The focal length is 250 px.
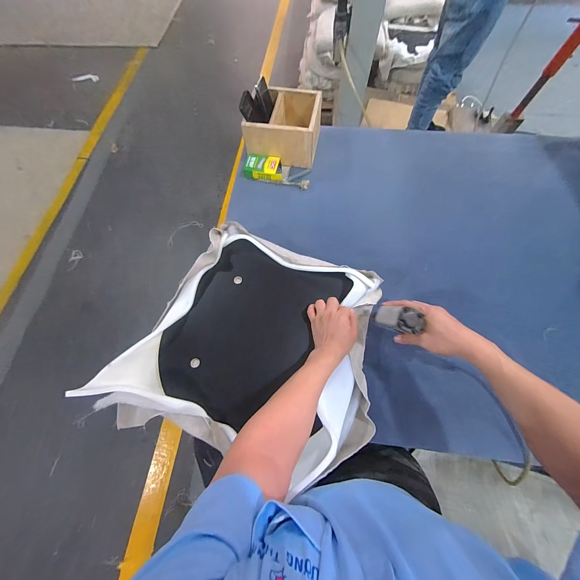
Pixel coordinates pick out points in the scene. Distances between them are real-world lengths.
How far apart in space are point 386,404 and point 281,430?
32.7 centimetres

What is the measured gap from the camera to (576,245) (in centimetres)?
69.1

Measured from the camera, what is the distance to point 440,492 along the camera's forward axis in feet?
3.646

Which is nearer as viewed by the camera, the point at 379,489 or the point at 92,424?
the point at 379,489

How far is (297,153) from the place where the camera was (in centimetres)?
79.9

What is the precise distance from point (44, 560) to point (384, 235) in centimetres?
191.8

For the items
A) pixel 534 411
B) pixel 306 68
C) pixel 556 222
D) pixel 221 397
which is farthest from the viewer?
pixel 306 68

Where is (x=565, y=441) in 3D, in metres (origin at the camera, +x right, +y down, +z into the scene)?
(0.354, 0.195, 0.317)

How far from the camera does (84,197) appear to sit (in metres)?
1.701

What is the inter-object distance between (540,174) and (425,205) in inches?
15.01

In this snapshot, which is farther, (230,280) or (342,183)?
(342,183)

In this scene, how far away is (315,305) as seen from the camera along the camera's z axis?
57.0 centimetres

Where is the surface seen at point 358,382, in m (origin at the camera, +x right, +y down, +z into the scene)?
(0.148, 0.200, 0.535)

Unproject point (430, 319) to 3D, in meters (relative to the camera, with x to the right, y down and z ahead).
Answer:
(0.260, 0.055, 0.457)

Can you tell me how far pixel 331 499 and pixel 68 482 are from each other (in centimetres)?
159.1

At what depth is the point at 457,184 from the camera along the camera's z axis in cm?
80.4

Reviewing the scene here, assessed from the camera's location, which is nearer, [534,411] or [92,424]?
[534,411]

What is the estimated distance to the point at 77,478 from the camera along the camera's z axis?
123.1cm

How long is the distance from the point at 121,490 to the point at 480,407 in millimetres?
1550

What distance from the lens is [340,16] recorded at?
0.995 m

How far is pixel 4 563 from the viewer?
1052 millimetres

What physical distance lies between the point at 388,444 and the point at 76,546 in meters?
1.526

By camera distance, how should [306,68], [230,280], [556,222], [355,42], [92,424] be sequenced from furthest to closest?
[306,68] → [92,424] → [355,42] → [556,222] → [230,280]
